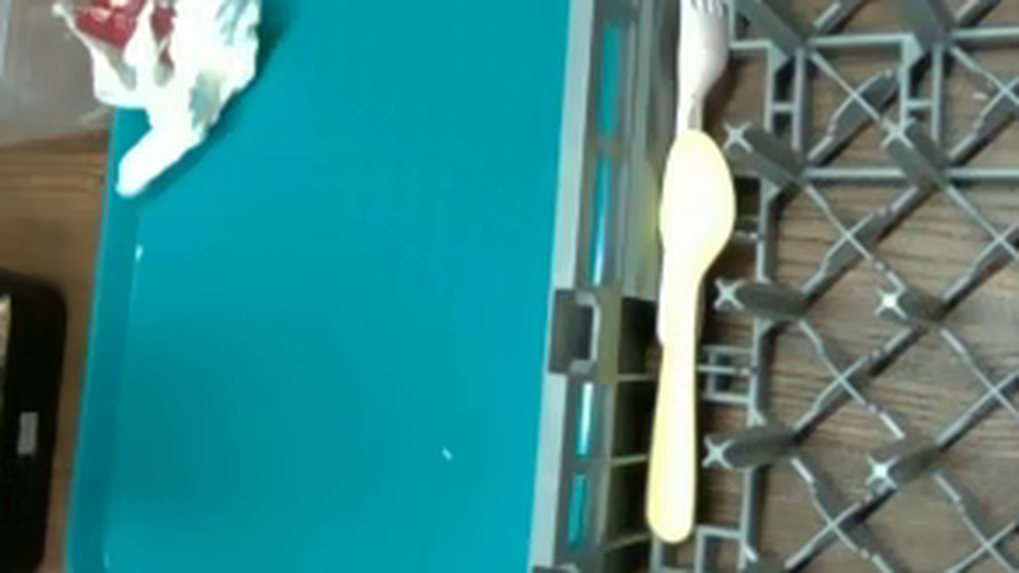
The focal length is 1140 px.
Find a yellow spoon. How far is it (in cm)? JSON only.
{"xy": [699, 190], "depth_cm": 42.4}
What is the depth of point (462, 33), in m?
0.540
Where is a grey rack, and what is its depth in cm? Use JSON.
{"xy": [964, 204], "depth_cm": 41.4}
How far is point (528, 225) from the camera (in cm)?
51.3
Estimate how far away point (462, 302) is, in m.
0.525
